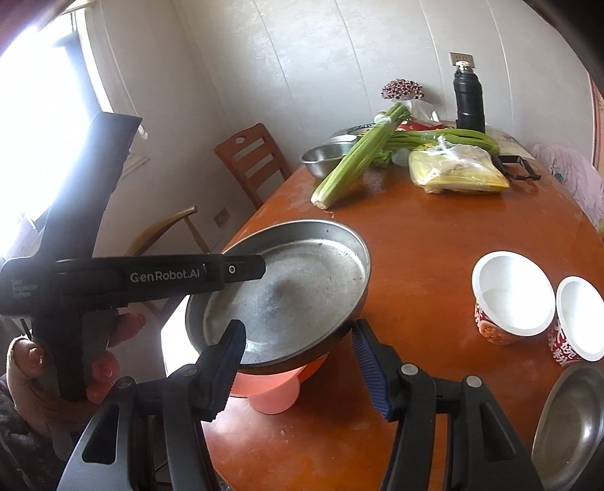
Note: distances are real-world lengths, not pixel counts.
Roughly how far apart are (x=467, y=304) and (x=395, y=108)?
1.762ft

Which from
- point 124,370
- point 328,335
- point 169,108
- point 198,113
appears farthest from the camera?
point 198,113

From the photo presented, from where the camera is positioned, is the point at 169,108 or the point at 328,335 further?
the point at 169,108

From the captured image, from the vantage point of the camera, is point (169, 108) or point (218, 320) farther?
point (169, 108)

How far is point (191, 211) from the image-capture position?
88.8 centimetres

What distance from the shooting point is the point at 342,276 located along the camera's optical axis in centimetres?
16.0

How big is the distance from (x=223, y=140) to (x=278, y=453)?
149.3cm

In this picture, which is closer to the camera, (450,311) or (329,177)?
(450,311)

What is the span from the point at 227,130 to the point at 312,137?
0.552 m

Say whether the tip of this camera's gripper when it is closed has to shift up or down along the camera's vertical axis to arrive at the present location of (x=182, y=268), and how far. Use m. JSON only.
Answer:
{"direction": "up", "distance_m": 0.034}

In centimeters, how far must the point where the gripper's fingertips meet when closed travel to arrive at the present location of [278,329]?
2.5

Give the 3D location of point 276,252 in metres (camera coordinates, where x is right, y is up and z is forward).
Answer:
(-0.021, 0.010, 0.206)

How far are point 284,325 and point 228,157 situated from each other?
1055 mm

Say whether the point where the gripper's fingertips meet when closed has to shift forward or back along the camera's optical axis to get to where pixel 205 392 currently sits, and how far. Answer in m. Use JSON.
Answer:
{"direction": "back", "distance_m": 0.061}

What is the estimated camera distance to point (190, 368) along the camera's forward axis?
0.076 m

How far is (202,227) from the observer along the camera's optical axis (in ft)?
3.882

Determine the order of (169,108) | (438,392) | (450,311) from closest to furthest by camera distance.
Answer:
(438,392) → (450,311) → (169,108)

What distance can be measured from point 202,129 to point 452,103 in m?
1.333

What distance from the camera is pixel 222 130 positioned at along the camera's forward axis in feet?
3.991

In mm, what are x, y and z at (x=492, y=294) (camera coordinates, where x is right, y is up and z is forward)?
(229, -36, 203)

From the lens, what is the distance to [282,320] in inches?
5.98

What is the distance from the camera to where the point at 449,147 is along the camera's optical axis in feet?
1.247

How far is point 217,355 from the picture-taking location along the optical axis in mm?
87

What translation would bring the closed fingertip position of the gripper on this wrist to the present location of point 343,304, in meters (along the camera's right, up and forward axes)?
(0.027, 0.011, 0.013)

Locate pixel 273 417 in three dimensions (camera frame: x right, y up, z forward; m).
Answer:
(-0.026, -0.156, 0.198)

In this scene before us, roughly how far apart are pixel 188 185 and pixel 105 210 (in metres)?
0.476

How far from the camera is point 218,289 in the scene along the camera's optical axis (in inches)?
4.34
